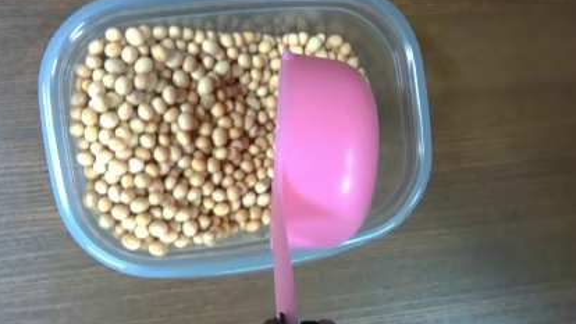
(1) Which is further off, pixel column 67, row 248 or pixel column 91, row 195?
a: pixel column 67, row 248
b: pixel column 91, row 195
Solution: a
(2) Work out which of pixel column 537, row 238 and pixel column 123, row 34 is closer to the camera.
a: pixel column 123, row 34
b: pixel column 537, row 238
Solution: a
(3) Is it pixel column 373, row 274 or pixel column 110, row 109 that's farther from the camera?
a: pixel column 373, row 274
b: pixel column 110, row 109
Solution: a
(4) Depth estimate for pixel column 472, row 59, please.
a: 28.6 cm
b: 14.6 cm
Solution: a
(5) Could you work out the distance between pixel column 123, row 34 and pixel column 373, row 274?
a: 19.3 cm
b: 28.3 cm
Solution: a
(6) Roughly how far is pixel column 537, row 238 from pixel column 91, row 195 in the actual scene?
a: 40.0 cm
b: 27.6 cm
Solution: b
